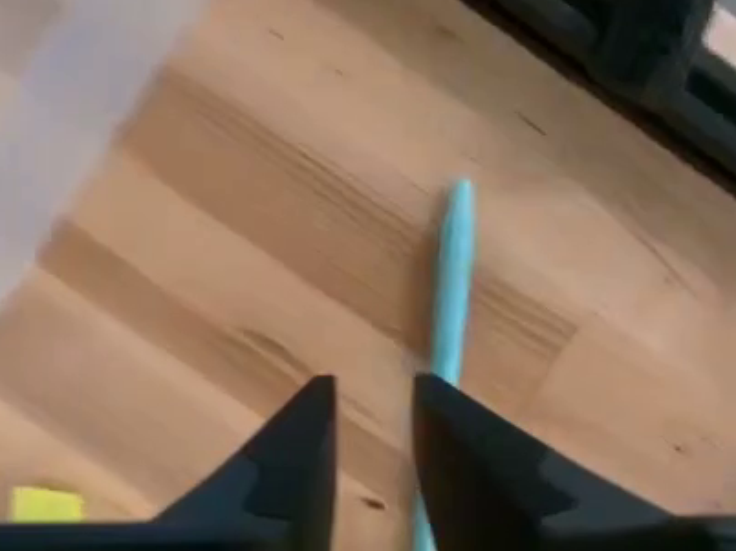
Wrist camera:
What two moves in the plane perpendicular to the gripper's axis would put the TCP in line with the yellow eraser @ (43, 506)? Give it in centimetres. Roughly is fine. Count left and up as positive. [+10, -7]
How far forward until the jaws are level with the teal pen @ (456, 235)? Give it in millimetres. 83
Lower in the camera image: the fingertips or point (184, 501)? point (184, 501)
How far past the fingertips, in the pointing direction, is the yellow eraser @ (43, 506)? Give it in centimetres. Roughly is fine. 6
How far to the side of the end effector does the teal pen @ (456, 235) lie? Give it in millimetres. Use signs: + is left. -30
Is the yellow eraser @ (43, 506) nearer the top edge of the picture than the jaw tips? no
